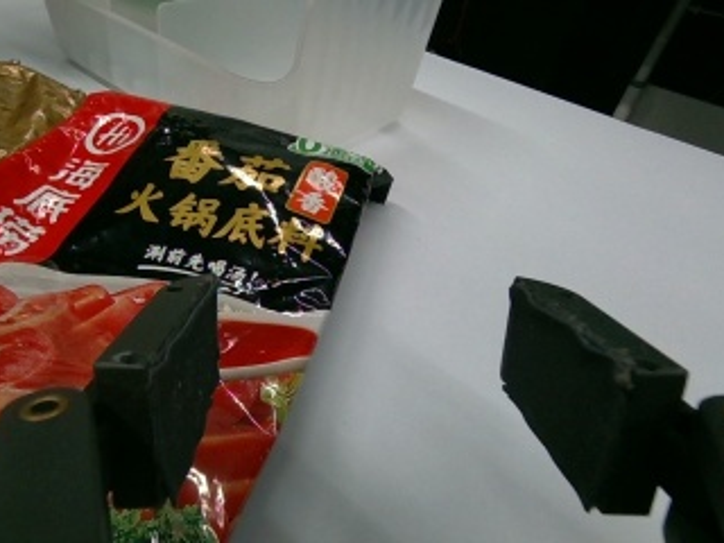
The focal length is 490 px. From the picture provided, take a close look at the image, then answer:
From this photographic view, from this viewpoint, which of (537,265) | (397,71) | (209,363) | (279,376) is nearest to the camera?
(209,363)

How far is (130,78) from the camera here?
0.898 feet

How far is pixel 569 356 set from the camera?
8.2 centimetres

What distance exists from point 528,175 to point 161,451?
275 millimetres

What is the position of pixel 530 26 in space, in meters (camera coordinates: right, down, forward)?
(0.465, -0.685, 1.415)

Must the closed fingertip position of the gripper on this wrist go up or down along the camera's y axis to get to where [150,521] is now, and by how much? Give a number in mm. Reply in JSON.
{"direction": "down", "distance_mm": 42}

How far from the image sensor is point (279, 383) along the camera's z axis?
130 millimetres

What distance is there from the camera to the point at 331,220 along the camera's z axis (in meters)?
0.181

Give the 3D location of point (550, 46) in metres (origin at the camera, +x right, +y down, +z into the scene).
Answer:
(0.491, -0.592, 1.338)

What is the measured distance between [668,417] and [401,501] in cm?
8.7

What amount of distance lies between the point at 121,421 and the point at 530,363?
69 millimetres

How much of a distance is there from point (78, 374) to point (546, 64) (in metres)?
1.484

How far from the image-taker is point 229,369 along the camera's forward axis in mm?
131

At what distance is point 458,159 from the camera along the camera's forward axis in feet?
0.983

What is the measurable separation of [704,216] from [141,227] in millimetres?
297

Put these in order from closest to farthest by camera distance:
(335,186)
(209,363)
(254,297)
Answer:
(209,363) < (254,297) < (335,186)

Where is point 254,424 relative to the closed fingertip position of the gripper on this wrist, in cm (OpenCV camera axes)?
(-2.4, 3.1, 0.7)

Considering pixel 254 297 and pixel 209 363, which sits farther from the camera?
pixel 254 297

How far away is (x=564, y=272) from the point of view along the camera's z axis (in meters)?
0.233

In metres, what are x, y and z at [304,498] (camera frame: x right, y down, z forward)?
(-0.016, 0.063, 0.134)

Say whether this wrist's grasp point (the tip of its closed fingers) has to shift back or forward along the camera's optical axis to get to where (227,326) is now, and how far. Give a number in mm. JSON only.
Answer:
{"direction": "forward", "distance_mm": 30}

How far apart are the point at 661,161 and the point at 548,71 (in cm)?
117.2

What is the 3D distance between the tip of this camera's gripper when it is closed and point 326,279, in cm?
5.1

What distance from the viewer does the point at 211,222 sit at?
0.170 meters

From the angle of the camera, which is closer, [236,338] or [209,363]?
[209,363]

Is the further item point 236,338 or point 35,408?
point 236,338

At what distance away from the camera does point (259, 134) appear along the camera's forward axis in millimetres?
207
